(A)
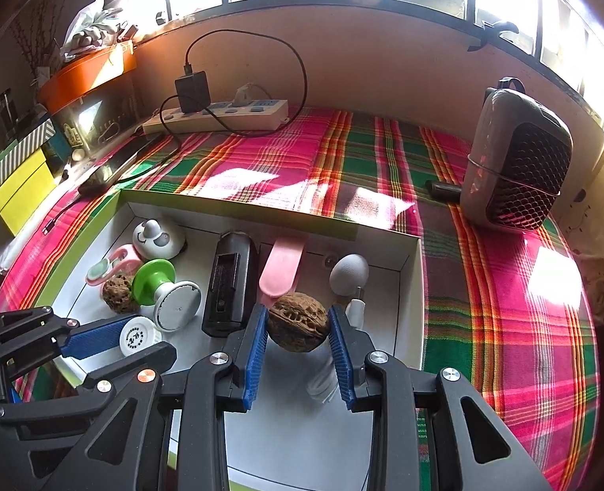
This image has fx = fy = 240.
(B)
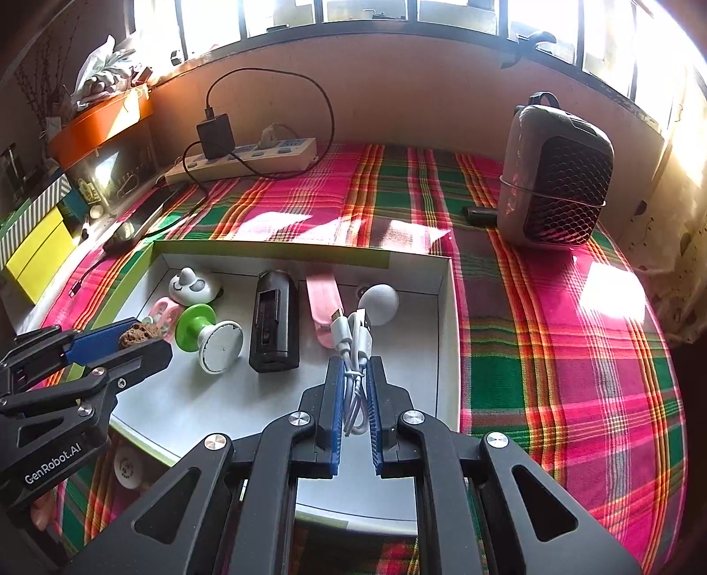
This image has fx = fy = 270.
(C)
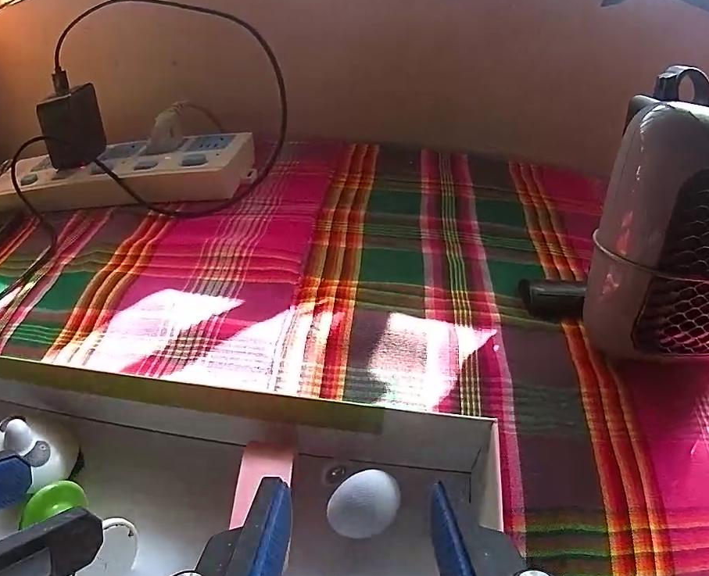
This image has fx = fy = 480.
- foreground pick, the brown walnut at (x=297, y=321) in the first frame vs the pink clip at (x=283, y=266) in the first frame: the brown walnut
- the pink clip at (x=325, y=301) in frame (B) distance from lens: 15.1 centimetres
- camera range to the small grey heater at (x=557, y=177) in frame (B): 15.1 centimetres
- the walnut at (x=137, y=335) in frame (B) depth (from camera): 11.5 centimetres
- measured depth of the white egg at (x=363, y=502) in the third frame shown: 13.9 centimetres
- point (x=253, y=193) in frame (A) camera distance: 20.9 centimetres
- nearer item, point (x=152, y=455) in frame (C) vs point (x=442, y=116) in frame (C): point (x=152, y=455) in frame (C)
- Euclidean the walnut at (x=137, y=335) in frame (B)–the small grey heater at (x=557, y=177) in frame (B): 30.2 centimetres
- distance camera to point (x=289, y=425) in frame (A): 9.7 centimetres
